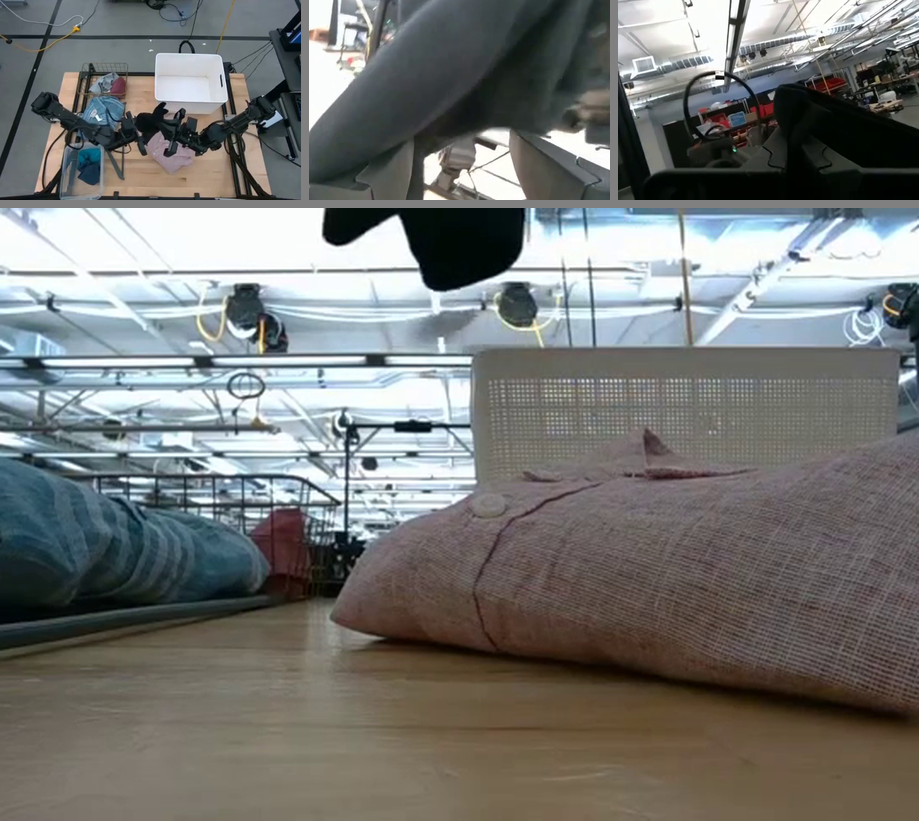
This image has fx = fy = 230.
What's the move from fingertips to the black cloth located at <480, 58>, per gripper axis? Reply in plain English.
Travel 0.004 m to the right, 0.041 m up and 0.022 m back.

